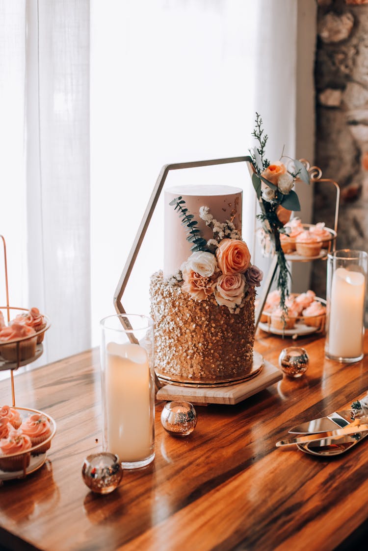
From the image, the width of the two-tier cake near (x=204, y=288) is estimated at 0.17 metres.
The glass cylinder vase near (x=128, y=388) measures 0.07 metres across.
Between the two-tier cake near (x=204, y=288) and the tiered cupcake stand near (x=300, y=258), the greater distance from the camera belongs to the tiered cupcake stand.
